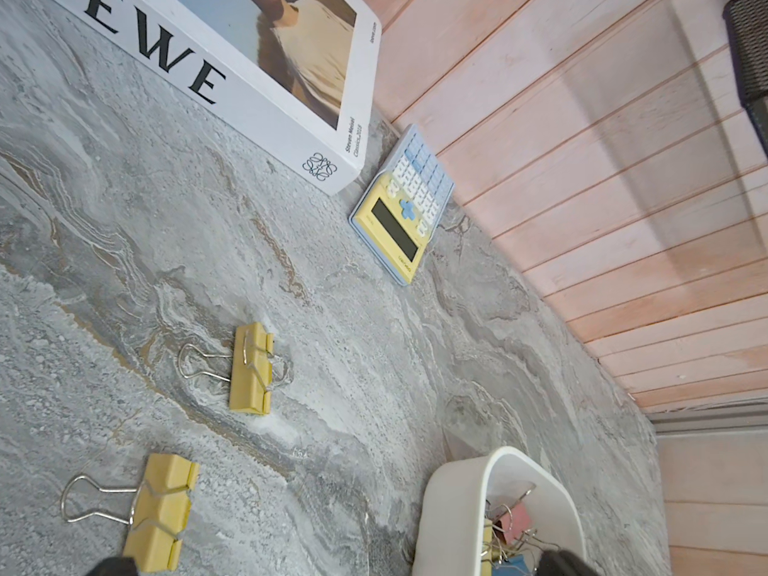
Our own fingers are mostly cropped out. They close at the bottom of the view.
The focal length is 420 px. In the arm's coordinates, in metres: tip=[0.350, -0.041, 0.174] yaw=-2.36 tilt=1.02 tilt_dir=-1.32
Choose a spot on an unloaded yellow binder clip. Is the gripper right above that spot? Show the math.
Unloaded yellow binder clip: pixel (156, 520)
Going straight down, the gripper lands at: (144, 531)
Offset right in the image ~ 0.004 m
Offset up in the image ~ 0.004 m
Image right, in the arm's axes = (cos(yaw), sin(yaw)) = (cos(-2.36), sin(-2.36)) = (-0.710, -0.704)
Image up, in the arm's axes = (-sin(yaw), cos(yaw)) = (0.704, -0.710)
Move = offset right * image right + offset up * image up = 0.004 * (-0.710, -0.704) + 0.004 * (0.704, -0.710) = (0.000, -0.006) m
Target = tip + move = (0.350, -0.041) + (0.000, -0.006) = (0.350, -0.047) m
Length of the move = sqrt(0.000**2 + (-0.006)**2) = 0.006 m
Lined up (within 0.02 m)? 0.006 < 0.02, so yes
